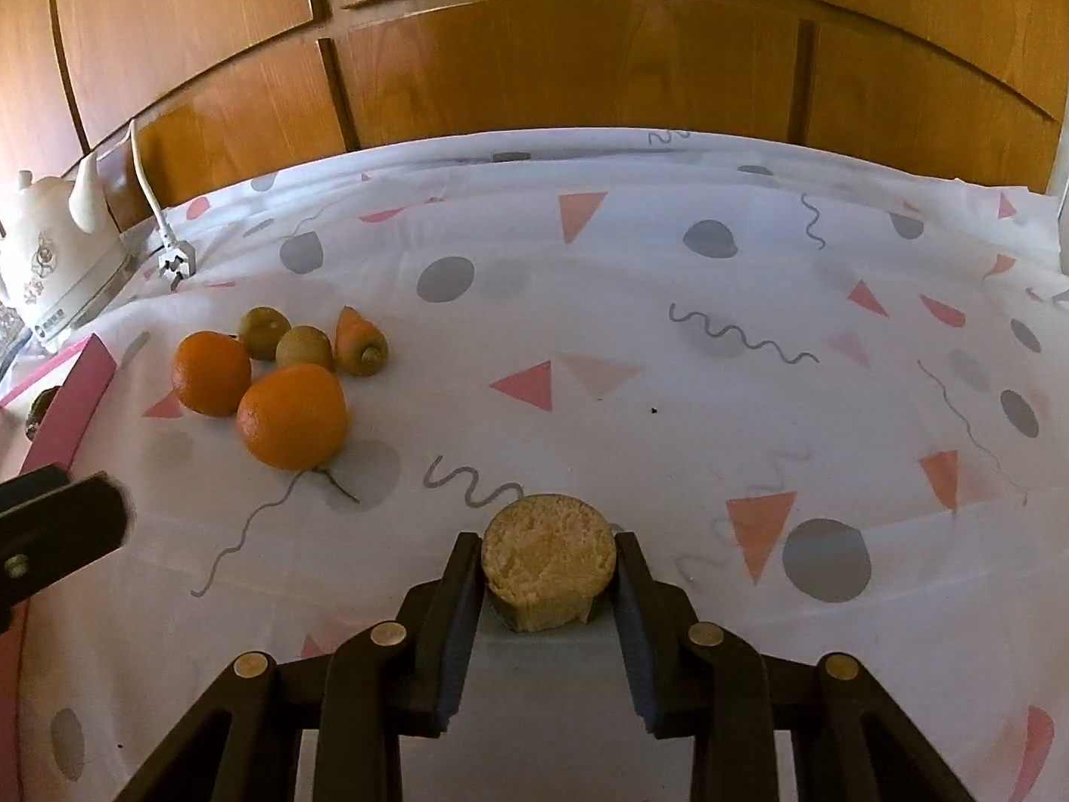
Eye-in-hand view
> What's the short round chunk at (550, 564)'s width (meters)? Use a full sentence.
The real width of the short round chunk at (550, 564) is roughly 0.031m.
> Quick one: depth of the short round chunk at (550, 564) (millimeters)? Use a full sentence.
The depth of the short round chunk at (550, 564) is 103mm.
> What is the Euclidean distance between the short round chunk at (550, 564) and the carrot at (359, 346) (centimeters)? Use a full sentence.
The direct distance between the short round chunk at (550, 564) and the carrot at (359, 346) works out to 12.0cm.
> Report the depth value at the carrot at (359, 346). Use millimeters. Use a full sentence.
The camera sees the carrot at (359, 346) at a depth of 173mm.
